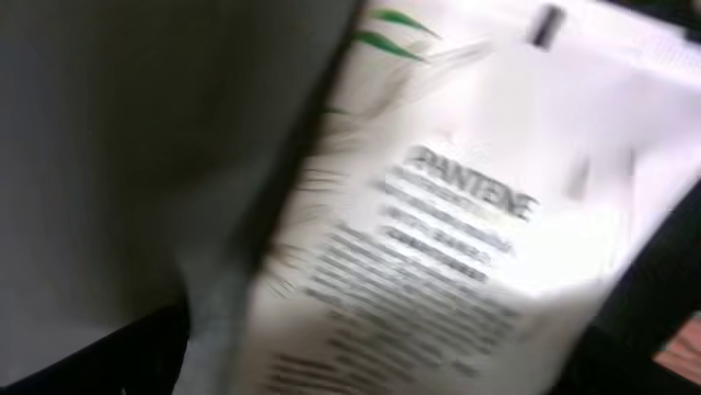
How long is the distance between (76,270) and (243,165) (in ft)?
0.185

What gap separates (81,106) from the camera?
0.291 feet

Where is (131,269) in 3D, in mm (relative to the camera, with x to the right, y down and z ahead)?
(-63, 20, 100)

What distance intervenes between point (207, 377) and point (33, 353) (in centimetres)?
5.0

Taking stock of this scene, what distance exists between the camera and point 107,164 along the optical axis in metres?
0.093

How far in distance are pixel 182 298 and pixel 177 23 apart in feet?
0.245

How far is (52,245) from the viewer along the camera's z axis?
9.6 centimetres

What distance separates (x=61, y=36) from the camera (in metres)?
0.084

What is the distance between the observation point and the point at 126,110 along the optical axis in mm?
90

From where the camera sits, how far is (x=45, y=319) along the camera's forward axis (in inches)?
3.99

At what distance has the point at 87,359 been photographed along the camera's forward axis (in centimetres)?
6.7

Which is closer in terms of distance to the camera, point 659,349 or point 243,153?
point 243,153

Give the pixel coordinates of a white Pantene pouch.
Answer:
[471,221]

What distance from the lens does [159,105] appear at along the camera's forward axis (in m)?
0.090

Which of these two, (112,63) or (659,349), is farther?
(659,349)

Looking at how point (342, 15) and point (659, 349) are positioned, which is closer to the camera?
point (342, 15)

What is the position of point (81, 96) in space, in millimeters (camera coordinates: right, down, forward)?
(-68, -26, 88)
